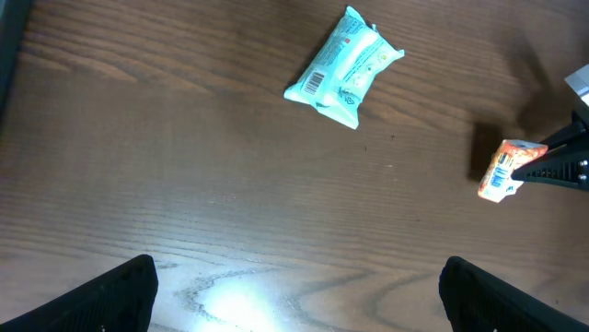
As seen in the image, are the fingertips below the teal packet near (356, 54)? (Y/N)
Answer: Y.
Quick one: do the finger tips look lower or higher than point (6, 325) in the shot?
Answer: In the shot, the finger tips appear higher than point (6, 325).
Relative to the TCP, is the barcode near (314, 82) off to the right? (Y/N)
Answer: Y.
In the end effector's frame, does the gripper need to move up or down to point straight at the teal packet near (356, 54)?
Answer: It's up.
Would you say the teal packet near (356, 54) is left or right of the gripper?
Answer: Right, I think.
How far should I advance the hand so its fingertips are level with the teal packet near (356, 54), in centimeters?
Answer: Around 26.8 centimeters to go.
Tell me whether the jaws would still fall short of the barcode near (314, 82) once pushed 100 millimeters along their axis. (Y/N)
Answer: Y.
